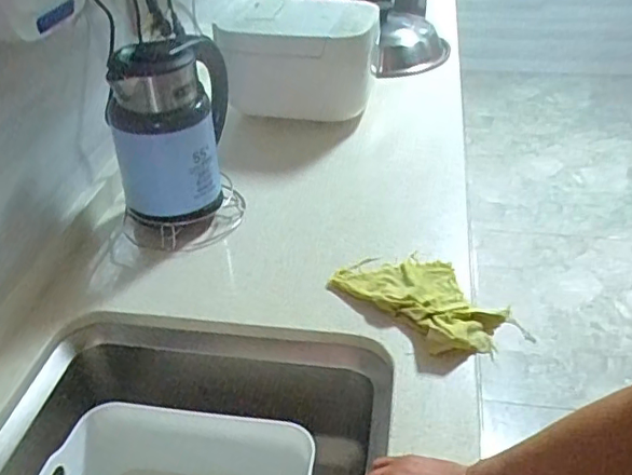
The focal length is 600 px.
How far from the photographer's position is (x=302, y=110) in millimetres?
1285

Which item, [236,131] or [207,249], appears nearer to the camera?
[207,249]

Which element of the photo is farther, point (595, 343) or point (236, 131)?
point (595, 343)

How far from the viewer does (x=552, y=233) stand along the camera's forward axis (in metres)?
2.233

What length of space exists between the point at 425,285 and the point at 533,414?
1.056 meters

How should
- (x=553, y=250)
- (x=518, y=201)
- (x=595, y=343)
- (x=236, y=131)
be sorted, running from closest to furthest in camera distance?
(x=236, y=131) < (x=595, y=343) < (x=553, y=250) < (x=518, y=201)

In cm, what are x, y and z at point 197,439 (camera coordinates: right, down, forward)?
(-15.0, 25.6, 76.0)

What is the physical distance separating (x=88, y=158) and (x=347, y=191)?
427 mm

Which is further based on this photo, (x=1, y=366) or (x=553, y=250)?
(x=553, y=250)

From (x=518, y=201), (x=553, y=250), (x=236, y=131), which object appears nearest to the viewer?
(x=236, y=131)

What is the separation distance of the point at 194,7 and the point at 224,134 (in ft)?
1.001

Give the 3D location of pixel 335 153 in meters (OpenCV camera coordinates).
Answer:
(0.035, -0.147, 1.057)

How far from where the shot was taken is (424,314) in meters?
0.754

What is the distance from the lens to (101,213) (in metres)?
1.014

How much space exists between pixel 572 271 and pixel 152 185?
1.631 m

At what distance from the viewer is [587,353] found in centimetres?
181.0

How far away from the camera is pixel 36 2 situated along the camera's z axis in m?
0.715

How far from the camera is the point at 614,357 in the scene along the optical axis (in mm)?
1798

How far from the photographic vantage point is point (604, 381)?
174.4 centimetres

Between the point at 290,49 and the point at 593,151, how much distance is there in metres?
2.029

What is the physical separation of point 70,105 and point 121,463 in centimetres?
54.0

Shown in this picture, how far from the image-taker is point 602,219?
2352 millimetres

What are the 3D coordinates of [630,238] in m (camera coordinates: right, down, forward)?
(1.193, 0.002, 2.275)
